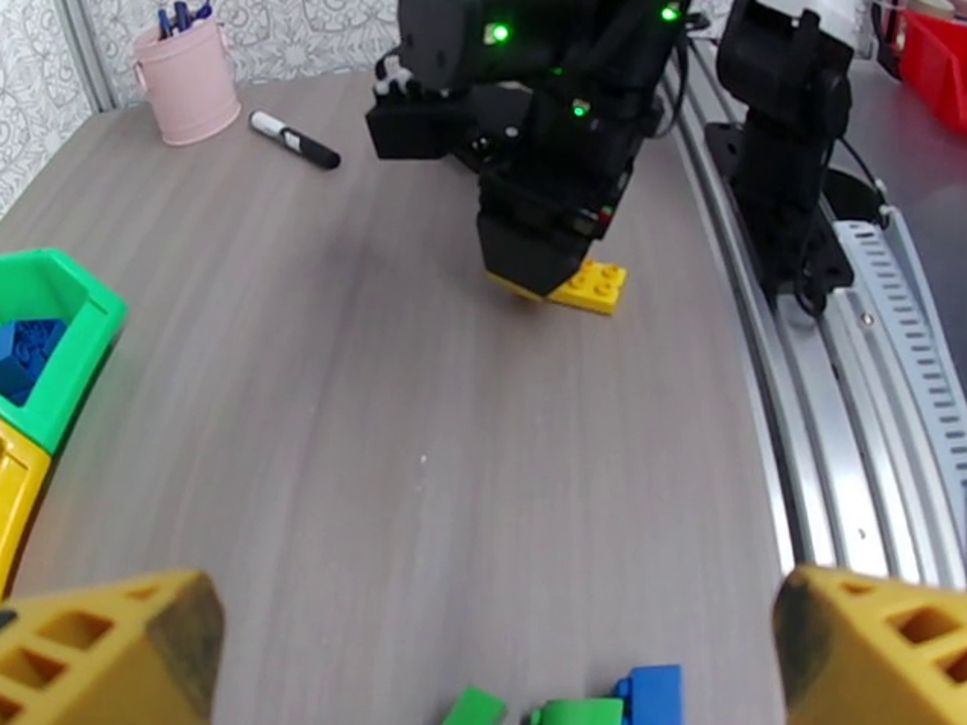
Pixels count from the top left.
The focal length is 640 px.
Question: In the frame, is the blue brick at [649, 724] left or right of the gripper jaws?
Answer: right

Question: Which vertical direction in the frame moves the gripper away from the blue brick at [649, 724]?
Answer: up

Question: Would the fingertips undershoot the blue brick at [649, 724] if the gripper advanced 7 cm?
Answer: nope

